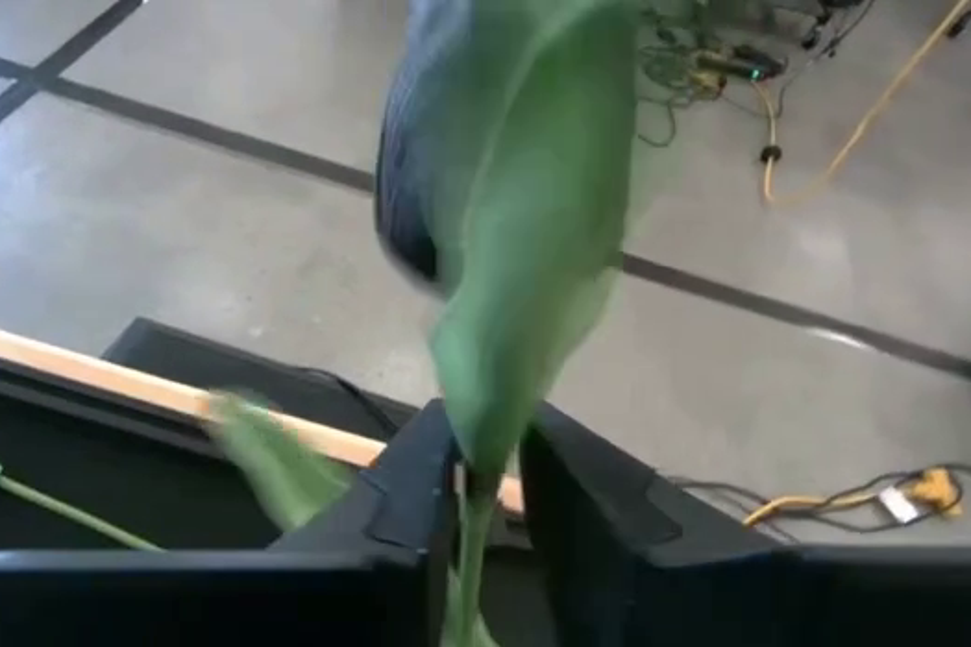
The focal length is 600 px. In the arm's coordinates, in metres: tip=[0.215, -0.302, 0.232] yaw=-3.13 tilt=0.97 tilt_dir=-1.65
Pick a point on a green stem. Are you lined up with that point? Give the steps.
Green stem: pixel (474, 472)
Where the gripper would land if lowered vertically: (500, 429)
Offset right in the image ~ -0.008 m
Offset up in the image ~ -0.014 m
Image right, in the arm's axes = (cos(yaw), sin(yaw)) = (cos(-3.13), sin(-3.13)) = (-1.000, -0.012)
Image up, in the arm's axes = (-sin(yaw), cos(yaw)) = (0.012, -1.000)
Move = offset right * image right + offset up * image up = -0.008 * (-1.000, -0.012) + (-0.014) * (0.012, -1.000) = (0.008, 0.014) m
Target = tip + move = (0.215, -0.302) + (0.008, 0.014) = (0.223, -0.288) m
Distance to move = sqrt(0.008**2 + 0.014**2) = 0.016 m
Lined up (within 0.02 m)? 0.016 < 0.02, so yes
